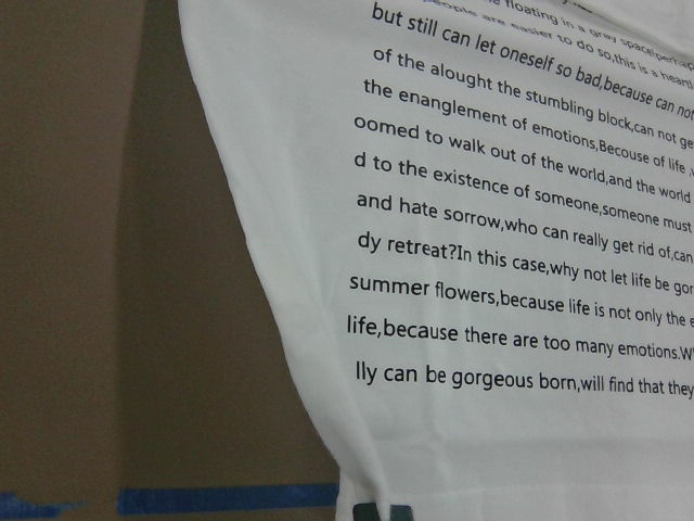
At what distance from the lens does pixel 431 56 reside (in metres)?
0.301

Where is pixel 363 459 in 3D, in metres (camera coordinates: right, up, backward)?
(0.006, -0.078, -0.201)

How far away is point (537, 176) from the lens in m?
0.311

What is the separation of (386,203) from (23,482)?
0.204m

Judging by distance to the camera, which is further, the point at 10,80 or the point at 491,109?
the point at 491,109

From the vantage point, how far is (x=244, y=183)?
0.244m

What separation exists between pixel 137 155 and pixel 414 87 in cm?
15.8

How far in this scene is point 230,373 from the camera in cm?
22.9

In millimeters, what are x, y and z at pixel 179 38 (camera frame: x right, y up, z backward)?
(-84, 112, -251)

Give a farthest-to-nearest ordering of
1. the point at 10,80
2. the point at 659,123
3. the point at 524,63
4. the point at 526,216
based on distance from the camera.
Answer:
the point at 659,123 → the point at 524,63 → the point at 526,216 → the point at 10,80

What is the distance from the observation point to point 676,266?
13.49 inches

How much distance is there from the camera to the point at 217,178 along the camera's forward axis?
0.245 metres

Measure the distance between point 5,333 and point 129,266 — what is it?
5.3 cm

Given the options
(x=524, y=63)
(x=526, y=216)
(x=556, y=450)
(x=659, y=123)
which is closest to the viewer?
(x=556, y=450)

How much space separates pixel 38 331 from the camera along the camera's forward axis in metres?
0.207

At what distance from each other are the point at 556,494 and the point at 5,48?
349 millimetres

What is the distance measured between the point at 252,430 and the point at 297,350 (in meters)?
0.045

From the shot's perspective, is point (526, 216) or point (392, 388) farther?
point (526, 216)

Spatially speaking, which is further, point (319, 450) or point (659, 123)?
point (659, 123)

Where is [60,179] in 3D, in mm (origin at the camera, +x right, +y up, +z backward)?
(-126, 37, -220)

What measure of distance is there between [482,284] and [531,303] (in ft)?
0.113

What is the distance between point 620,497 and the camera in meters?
0.287

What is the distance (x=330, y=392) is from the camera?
0.698 feet
